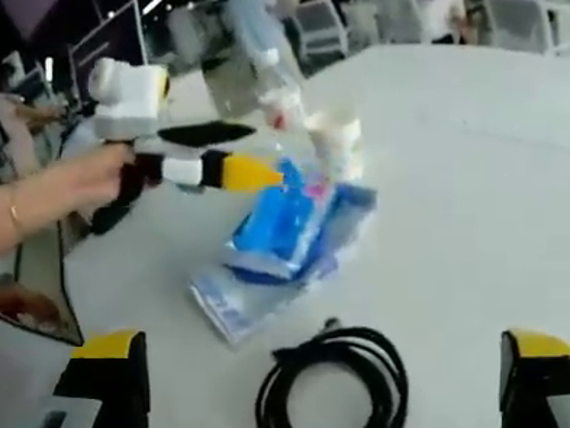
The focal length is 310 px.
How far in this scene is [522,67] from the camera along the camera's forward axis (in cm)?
52.4

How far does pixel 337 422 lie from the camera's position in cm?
17.9

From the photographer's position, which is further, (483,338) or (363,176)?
(363,176)

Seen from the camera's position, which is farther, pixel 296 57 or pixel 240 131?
pixel 296 57

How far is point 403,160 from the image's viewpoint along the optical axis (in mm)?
386

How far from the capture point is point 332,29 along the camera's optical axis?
7.600ft

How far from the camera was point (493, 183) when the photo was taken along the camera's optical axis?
295 mm

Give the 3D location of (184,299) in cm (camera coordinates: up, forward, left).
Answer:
(-9.5, 32.3, 11.3)

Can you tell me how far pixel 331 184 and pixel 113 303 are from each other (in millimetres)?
323

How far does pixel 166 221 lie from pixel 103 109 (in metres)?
0.262

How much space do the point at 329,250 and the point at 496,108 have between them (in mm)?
403

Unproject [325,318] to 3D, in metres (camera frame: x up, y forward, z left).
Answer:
(-0.090, 0.252, -0.033)

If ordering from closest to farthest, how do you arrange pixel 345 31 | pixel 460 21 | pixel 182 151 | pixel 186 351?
1. pixel 182 151
2. pixel 186 351
3. pixel 460 21
4. pixel 345 31

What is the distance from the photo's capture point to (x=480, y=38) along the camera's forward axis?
74.31 inches

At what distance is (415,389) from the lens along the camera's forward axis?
17.8 centimetres

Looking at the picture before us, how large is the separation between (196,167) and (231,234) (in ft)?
0.521

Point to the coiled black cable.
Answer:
(332, 401)

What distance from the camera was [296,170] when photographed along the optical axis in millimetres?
352
